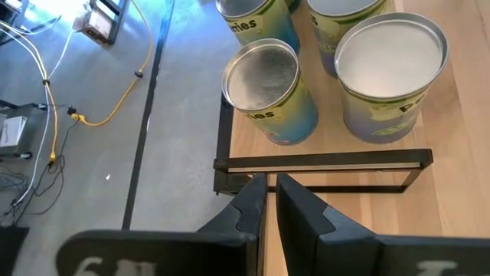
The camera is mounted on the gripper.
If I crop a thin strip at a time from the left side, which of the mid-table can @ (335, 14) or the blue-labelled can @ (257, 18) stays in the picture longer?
the mid-table can
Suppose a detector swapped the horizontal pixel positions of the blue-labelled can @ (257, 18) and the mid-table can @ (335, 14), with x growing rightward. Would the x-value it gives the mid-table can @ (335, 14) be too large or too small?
too small
